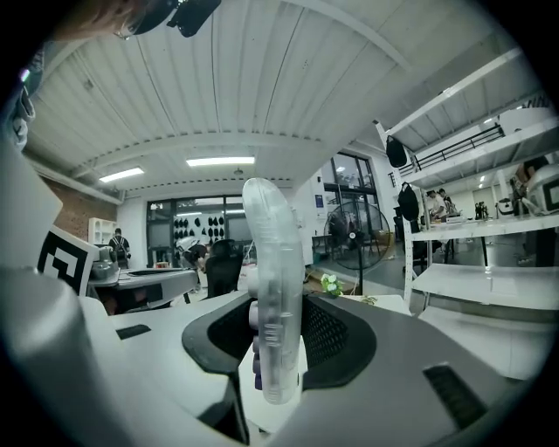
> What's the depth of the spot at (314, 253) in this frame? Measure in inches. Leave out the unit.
141.0
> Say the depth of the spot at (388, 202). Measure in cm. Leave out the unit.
536.5
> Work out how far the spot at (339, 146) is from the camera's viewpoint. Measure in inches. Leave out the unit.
80.1
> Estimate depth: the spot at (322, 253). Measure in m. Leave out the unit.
3.826
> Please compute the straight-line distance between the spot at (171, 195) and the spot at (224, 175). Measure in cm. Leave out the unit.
179.5
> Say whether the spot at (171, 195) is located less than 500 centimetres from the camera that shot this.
yes
